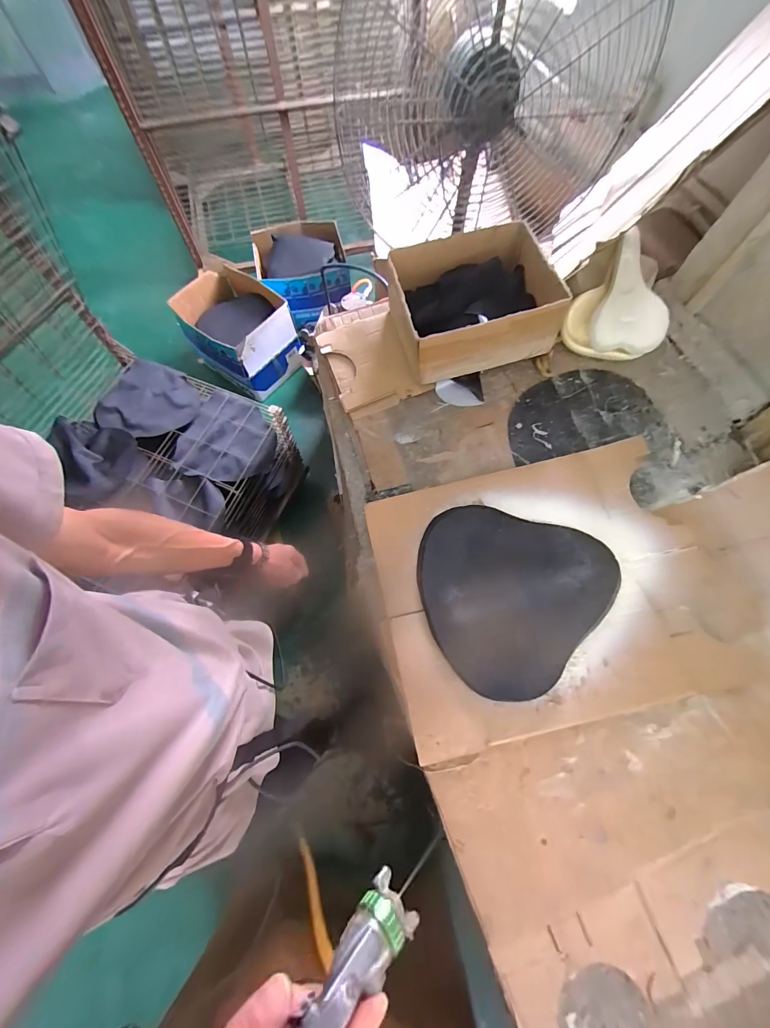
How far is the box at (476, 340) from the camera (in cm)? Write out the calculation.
Edges: (394, 327), (564, 282)
Physical size ~ 39.0 cm
Apparent size = sqrt((564 - 394)**2 + (327 - 282)**2) = 176 px
Focal length ~ 360 px
Distance = focal length * physical size / apparent size = 360 * 39.0 / 176 = 79.8 cm
